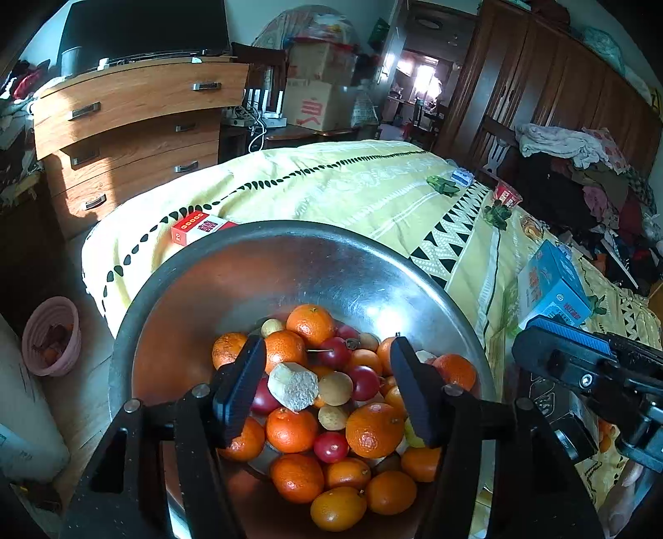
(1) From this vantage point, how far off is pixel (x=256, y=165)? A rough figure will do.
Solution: around 49 cm
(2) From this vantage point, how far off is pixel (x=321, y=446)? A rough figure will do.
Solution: around 15 cm
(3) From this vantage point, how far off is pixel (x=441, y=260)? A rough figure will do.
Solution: around 45 cm
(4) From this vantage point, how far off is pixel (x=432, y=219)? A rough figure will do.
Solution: around 55 cm
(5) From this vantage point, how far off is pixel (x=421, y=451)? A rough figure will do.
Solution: around 14 cm
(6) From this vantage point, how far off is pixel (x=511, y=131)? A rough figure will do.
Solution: around 135 cm
